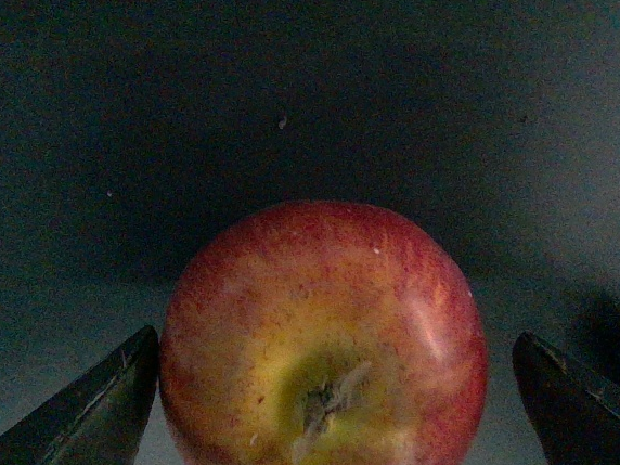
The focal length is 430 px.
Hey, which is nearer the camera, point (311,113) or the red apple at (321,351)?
The red apple at (321,351)
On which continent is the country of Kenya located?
Kenya is located in Africa.
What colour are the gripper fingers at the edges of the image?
The gripper fingers are black.
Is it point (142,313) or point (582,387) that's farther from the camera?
Point (142,313)
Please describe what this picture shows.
The picture shows a round fruit with a short stem, seen from above on a dark surface, with dark gripper fingers visible on either side.
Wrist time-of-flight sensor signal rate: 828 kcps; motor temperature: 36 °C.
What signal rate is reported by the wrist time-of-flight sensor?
828 kcps.
